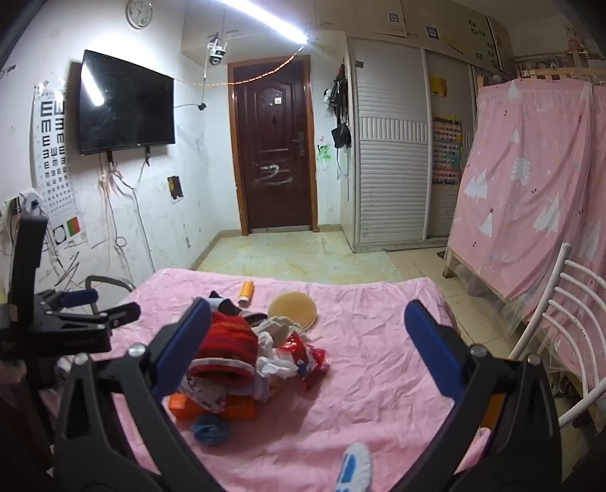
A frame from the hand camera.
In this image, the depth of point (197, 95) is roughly 189.5 centimetres.
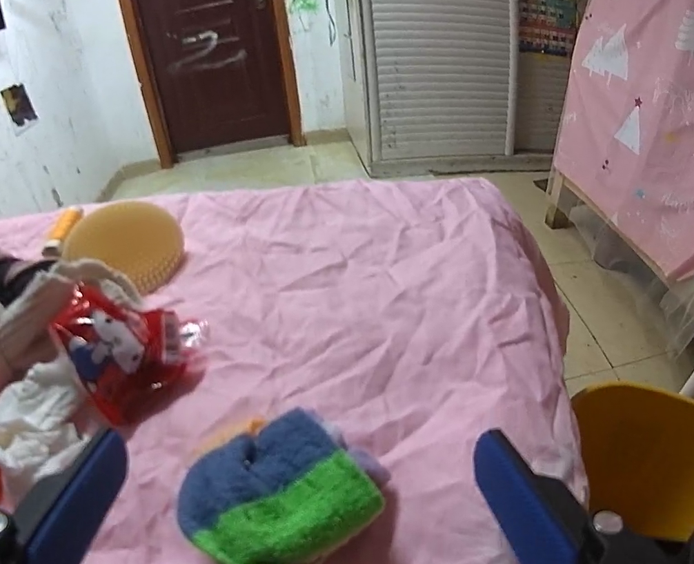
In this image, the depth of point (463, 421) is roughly 14.9 centimetres.
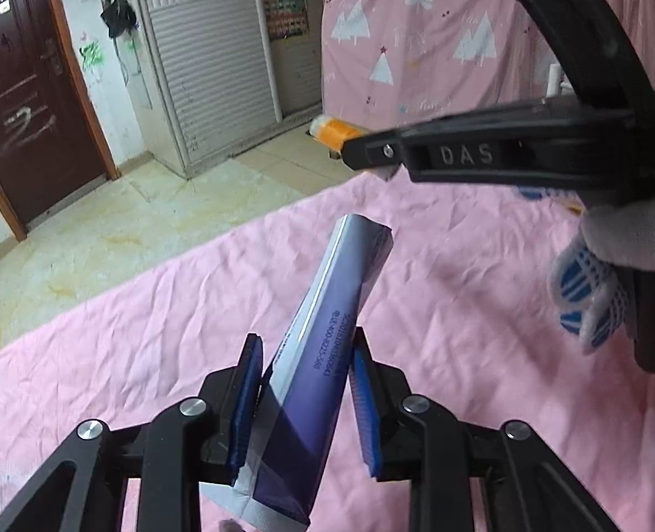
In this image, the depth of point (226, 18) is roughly 149.8 centimetres.
